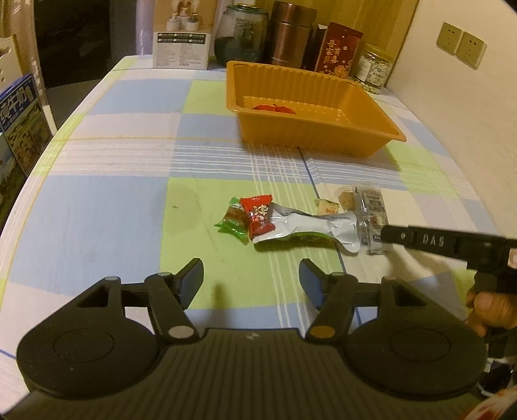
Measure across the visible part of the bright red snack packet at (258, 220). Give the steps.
Physical size ≈ 3.6 cm
Endpoints: (255, 196), (261, 234)
Apparent size = √((261 − 255)² + (234 − 196)²) = 38 px
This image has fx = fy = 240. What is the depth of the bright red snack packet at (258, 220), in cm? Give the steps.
Depth = focal length × physical size ÷ apparent size = 240 × 3.6 ÷ 38 = 22.7 cm
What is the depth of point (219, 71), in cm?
49.8
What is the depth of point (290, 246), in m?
0.234
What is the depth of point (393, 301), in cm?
6.8
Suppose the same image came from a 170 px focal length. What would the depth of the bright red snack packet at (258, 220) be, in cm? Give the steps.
Depth = focal length × physical size ÷ apparent size = 170 × 3.6 ÷ 38 = 16.1 cm
